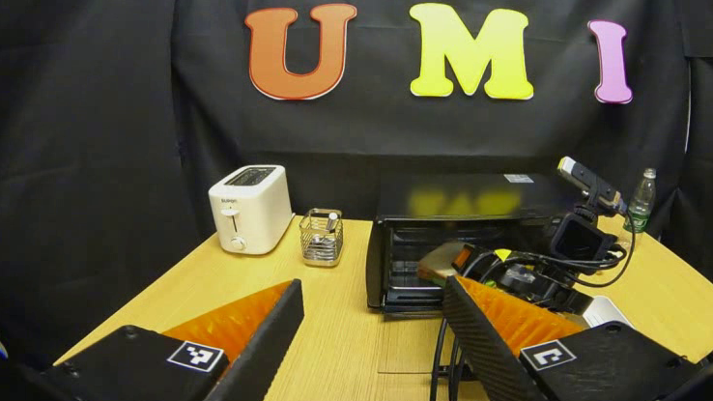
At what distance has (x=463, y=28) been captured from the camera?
0.66m

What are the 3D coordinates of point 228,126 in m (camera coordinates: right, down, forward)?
(-0.371, -0.228, 0.805)

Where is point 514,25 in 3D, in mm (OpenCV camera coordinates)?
(434, -528, 631)

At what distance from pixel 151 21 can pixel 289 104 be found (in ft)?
1.73

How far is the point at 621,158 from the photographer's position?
0.70 m

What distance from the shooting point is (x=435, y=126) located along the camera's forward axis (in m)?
0.74

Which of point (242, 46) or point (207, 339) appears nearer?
point (207, 339)

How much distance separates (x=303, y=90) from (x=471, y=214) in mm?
582

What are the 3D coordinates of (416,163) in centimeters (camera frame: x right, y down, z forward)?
(15.4, -10.4, 76.9)

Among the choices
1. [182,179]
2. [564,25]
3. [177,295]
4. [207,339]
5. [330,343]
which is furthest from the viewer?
[182,179]

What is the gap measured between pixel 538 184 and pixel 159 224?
1.00 m

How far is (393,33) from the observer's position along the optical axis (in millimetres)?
686

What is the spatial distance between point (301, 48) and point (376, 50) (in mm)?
203

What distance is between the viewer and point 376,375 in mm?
349

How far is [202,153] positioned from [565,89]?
3.607ft

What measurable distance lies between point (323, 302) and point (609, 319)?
0.46m

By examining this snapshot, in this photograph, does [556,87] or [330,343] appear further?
[556,87]

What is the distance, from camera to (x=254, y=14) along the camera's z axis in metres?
0.69

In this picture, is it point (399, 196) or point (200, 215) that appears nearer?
point (399, 196)

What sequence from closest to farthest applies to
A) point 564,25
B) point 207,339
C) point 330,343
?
point 207,339 < point 330,343 < point 564,25

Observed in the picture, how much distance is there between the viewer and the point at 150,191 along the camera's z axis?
76.8 centimetres

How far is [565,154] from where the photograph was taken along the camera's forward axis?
719mm

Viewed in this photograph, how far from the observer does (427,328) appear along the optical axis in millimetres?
433
